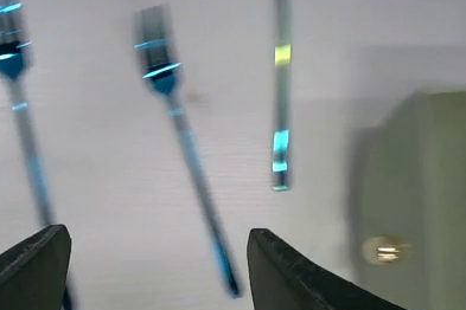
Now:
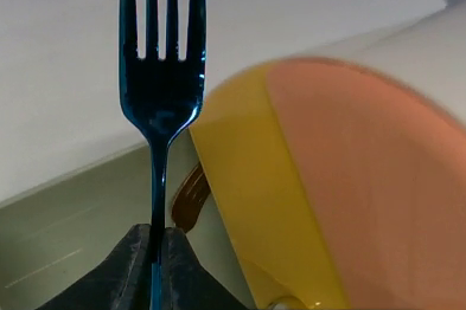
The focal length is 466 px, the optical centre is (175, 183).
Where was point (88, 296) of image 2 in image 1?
on the gripper
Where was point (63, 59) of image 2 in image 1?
[417, 12]
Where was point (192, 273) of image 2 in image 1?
on the gripper
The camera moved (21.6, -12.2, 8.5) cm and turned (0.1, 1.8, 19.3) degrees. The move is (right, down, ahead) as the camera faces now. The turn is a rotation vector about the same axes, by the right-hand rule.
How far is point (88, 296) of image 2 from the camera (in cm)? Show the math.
Same point in image 1: it moves with the camera, so can't triangulate
Depth by eye ≈ 8.8 cm
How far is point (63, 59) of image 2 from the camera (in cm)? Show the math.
Same point in image 1: (417, 12)
Lens distortion: small
With the camera's turn undone = (417, 12) rotated by (-0.1, -1.8, -19.3) degrees = (330, -52)
Shift in x = 330 - 63 = 267 px
Pixels from centre = 330 - 175 = 155 px
Depth = (focal length * move right - pixels from centre * move ahead) / shift = (466 * 21.6 - 155 * 8.5) / 267 = (10065.6 - 1317.5) / 267 = 8748.1 / 267 = 32.8 cm
